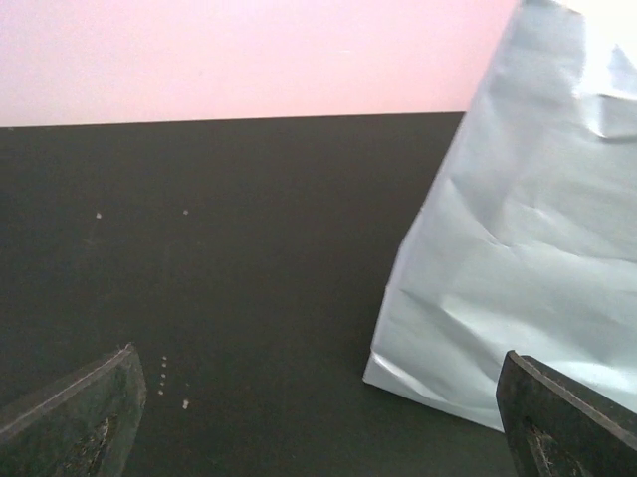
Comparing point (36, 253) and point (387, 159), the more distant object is point (387, 159).
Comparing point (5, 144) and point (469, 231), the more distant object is point (5, 144).
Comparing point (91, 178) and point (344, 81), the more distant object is point (344, 81).
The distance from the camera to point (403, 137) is 55.5 cm.
